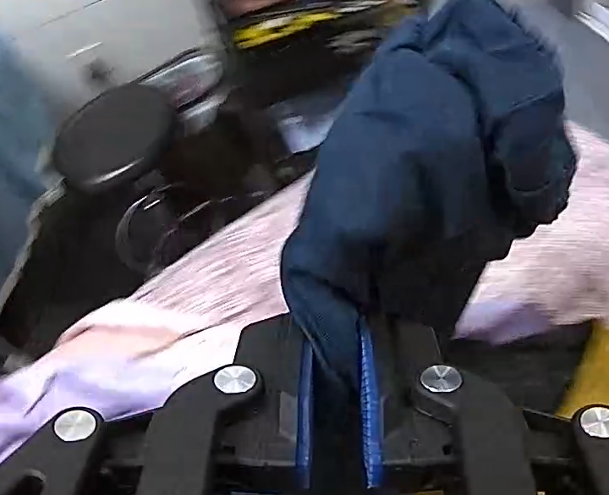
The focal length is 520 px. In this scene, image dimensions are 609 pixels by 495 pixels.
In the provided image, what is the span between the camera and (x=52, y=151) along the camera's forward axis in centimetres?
104.1

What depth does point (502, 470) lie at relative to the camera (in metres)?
0.061

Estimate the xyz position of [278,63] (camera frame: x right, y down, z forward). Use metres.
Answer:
(-0.043, -0.288, 0.790)

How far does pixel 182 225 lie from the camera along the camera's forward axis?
1.416 metres

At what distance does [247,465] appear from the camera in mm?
70

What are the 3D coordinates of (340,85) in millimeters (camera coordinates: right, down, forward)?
(60, -271, 846)

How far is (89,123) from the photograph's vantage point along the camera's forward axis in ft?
3.711

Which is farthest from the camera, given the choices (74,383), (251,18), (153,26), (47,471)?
(153,26)

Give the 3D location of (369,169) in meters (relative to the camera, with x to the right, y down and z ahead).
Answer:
(0.012, -0.015, 0.098)

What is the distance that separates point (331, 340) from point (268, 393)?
2.0 centimetres

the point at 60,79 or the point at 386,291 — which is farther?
the point at 60,79

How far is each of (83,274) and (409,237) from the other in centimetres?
145.9

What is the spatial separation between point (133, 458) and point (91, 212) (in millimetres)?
1620

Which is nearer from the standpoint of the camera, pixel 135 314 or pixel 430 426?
pixel 430 426

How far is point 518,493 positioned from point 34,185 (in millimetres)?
1016

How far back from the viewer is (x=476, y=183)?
3.93 inches

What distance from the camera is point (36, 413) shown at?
0.411 m

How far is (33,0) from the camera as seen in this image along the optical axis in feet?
3.675

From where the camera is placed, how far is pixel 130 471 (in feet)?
0.232

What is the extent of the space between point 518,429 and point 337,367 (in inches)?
1.52

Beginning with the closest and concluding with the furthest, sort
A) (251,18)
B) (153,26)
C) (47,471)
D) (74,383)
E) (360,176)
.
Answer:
1. (47,471)
2. (360,176)
3. (74,383)
4. (251,18)
5. (153,26)

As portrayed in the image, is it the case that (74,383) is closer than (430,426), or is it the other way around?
(430,426)

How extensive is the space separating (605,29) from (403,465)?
2073mm
